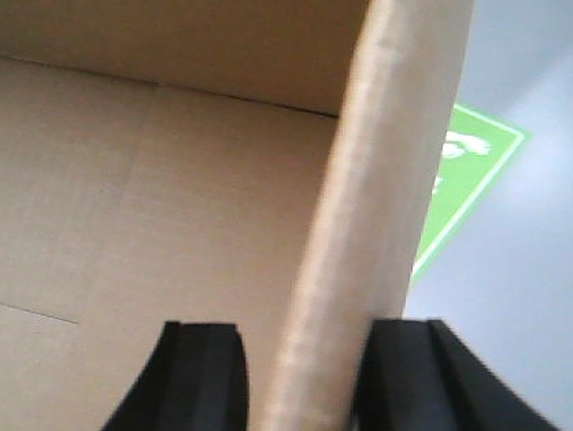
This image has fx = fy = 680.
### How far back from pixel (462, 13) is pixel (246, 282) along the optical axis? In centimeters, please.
12.8 cm.

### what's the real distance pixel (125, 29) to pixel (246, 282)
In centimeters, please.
12.4 cm.

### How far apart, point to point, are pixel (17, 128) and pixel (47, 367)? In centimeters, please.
12.7 cm.

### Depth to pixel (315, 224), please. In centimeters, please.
9.1 cm.

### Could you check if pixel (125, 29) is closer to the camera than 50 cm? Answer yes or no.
Yes.

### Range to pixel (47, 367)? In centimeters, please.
32.7 cm.

